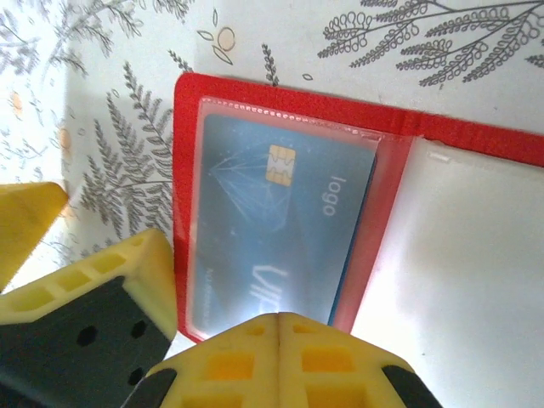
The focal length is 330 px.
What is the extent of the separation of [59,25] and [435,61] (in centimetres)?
17.5

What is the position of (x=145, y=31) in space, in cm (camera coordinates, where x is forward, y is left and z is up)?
(13.0, 5.1, 6.8)

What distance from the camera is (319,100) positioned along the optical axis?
9.1 centimetres

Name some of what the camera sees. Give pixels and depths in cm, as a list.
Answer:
- teal-blue credit card (272, 221): 10.2 cm

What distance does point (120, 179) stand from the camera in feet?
0.529

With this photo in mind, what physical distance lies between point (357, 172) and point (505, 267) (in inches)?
1.65

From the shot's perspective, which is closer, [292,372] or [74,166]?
[292,372]

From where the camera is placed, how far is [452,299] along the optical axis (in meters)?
0.087

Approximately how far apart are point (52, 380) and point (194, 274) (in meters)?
0.052

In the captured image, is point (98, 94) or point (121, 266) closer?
point (121, 266)

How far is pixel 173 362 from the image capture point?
0.066 m

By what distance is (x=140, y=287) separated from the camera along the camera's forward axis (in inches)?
4.18

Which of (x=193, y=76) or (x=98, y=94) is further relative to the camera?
(x=98, y=94)

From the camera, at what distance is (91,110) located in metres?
0.162

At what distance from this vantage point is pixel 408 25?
80 millimetres

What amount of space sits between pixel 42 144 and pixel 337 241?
7.72 inches

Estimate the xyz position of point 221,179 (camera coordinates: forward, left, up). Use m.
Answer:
(0.109, 0.017, 0.008)

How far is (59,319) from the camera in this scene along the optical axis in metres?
0.087
